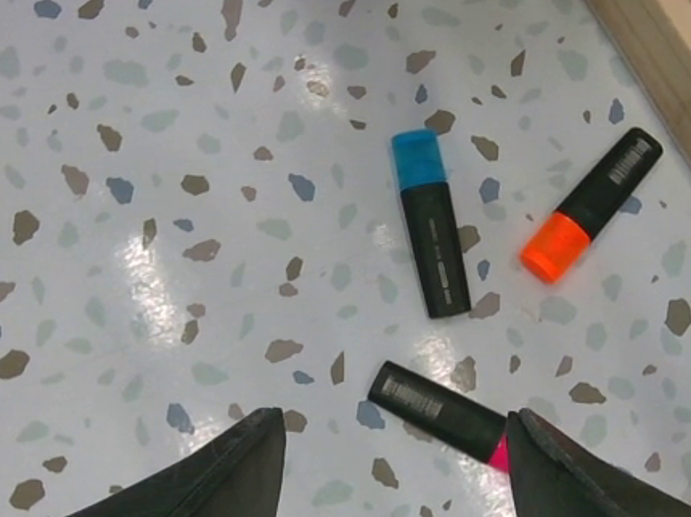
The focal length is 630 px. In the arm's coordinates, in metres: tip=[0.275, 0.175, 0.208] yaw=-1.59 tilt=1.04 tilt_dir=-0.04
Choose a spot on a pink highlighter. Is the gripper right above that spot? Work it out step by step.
Pink highlighter: at (434, 411)
Where the gripper would land: (381, 440)
Offset right in the picture ≈ 0.028 m
Offset up in the picture ≈ 0.015 m
Picture right, in the arm's axes = (cos(yaw), sin(yaw)) = (cos(-1.59), sin(-1.59)) = (-0.019, -1.000)
Picture up, in the arm's axes = (-sin(yaw), cos(yaw)) = (1.000, -0.019)
Move = offset right · picture right + offset up · picture up = 0.028 · (-0.019, -1.000) + 0.015 · (1.000, -0.019) = (0.014, -0.028) m
Target = tip + move = (0.275, 0.175) + (0.014, -0.028) = (0.289, 0.147) m
Length of the move = √(0.014² + (-0.028)²) = 0.031 m
Lined up (within 0.02 m)? 0.031 ≥ 0.02, so no
